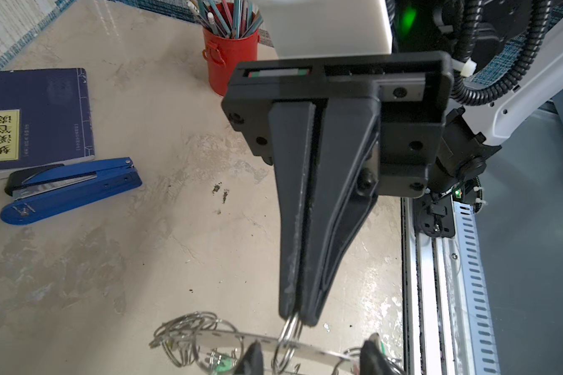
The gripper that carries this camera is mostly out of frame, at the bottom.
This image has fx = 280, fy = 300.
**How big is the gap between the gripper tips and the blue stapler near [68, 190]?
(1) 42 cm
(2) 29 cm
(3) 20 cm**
1

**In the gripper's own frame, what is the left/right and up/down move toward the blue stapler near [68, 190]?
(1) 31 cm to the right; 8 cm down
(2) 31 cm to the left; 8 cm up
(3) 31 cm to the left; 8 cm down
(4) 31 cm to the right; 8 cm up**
3

